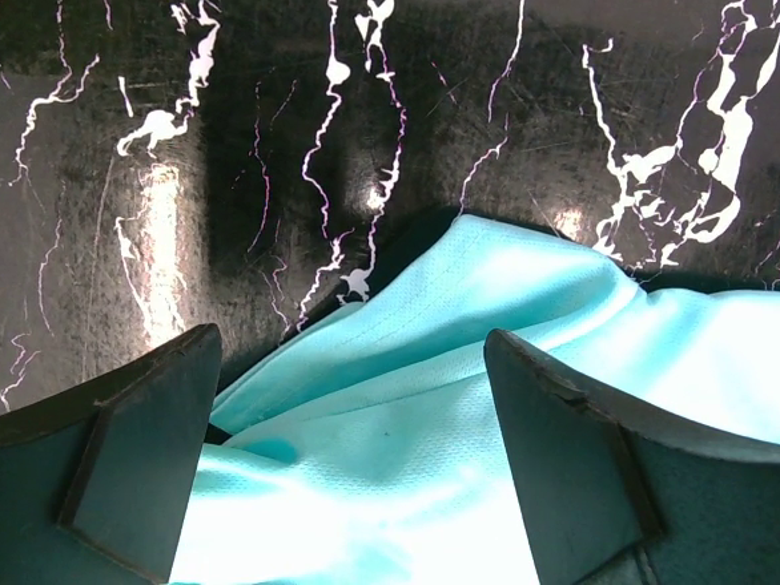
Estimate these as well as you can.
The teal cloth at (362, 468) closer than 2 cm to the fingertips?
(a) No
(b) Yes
(a)
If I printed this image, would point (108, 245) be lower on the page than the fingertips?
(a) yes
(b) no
(b)
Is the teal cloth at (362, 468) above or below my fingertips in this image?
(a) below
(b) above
(a)
